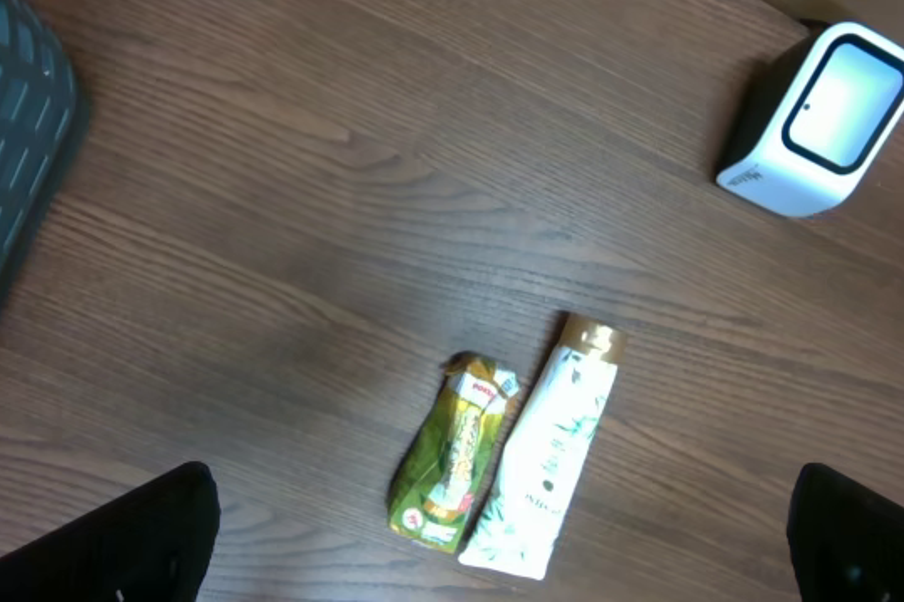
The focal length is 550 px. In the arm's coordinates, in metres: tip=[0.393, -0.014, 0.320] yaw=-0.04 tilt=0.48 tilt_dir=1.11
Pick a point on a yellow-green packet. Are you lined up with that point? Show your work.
Yellow-green packet: at (441, 473)
Spot straight below the gripper: (403, 338)
Gap right in the picture ~ 0.025 m
Gap up in the picture ~ -0.090 m
Picture right, in the arm's axes = (cos(yaw), sin(yaw)) = (cos(-0.04), sin(-0.04)) = (0.999, -0.040)
Picture up, in the arm's axes = (-sin(yaw), cos(yaw)) = (0.040, 0.999)
Move = gap right * picture right + gap up * picture up = 0.025 * (0.999, -0.040) + (-0.090) * (0.040, 0.999) = (0.021, -0.091) m
New position = tip + move = (0.393, -0.014) + (0.021, -0.091) = (0.414, -0.105) m
Distance to move = sqrt(0.021**2 + (-0.091)**2) = 0.093 m
Lined up (within 0.02 m)? 0.093 >= 0.02, so no
